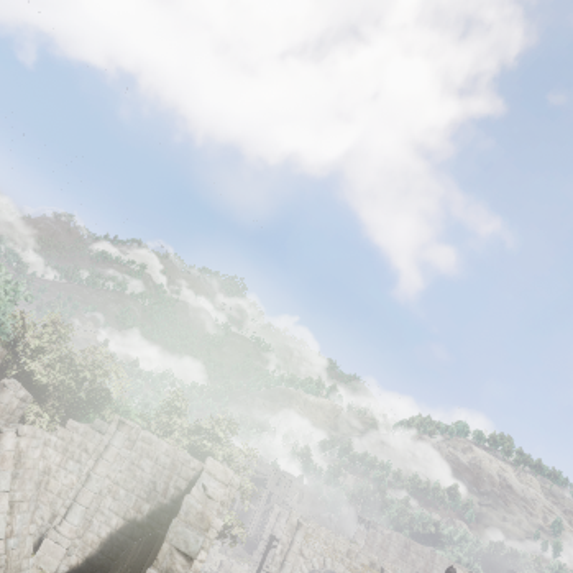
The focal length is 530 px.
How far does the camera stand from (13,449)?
17579mm

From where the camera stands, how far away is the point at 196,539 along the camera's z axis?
1112 cm

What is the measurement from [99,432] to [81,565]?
492 centimetres

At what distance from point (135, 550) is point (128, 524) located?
8567 mm

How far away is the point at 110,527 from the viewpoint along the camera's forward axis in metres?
21.9

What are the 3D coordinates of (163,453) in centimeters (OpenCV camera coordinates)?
(-546, 705, 2307)

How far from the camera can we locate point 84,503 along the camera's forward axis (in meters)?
21.6

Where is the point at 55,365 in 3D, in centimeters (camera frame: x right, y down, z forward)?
(-1187, 387, 2615)

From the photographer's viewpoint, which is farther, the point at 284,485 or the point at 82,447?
the point at 284,485

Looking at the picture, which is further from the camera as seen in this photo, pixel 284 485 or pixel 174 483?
pixel 284 485

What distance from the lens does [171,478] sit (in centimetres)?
2279

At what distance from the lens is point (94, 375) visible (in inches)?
1152

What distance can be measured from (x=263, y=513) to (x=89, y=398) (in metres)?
55.4

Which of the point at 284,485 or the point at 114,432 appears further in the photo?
the point at 284,485

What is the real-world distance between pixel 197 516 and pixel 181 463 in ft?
39.4

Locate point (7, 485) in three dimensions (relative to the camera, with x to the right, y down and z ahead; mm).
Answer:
(-9203, 6378, 17112)

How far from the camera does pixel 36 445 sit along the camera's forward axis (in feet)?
60.5

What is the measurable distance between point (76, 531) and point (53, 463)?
284 centimetres

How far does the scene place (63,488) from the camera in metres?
22.1

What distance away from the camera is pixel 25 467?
17.7 metres

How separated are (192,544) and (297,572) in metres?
27.3
